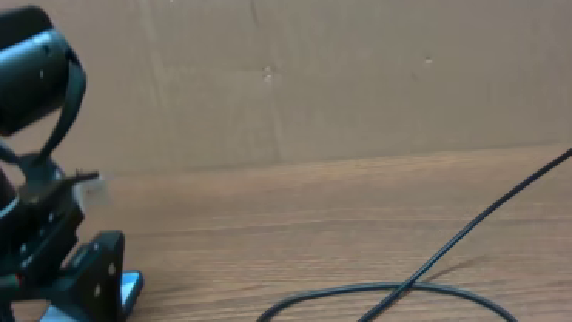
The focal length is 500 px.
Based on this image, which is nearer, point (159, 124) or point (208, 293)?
point (208, 293)

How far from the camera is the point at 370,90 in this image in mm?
598

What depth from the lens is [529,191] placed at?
1.586 ft

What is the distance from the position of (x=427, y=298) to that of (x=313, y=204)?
0.631 ft

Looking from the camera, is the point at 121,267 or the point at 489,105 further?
the point at 489,105

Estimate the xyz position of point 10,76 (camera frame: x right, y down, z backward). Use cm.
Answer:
(-16.3, -5.0, -30.4)

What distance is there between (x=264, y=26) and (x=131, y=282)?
330 millimetres

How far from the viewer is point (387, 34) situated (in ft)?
1.87

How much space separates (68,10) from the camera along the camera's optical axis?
643 mm

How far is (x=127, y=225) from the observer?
1.856 feet

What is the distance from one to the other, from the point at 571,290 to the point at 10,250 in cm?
38.2

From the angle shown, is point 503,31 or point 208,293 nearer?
point 208,293

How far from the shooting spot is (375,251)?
437 mm

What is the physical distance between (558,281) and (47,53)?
38.8 cm

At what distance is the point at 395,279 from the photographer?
396 millimetres

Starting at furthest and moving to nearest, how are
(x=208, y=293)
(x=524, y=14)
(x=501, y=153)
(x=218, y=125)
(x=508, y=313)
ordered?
1. (x=218, y=125)
2. (x=501, y=153)
3. (x=524, y=14)
4. (x=208, y=293)
5. (x=508, y=313)

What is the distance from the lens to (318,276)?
418 millimetres

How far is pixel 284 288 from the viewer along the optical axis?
41.0cm

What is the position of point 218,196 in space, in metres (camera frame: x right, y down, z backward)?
(-0.080, 0.043, -0.597)

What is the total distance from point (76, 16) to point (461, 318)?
22.38 inches

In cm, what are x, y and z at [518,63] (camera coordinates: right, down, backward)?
(25.9, -10.8, -55.0)

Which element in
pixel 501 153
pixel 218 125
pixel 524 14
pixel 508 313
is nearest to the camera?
pixel 508 313

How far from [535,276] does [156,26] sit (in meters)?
0.50
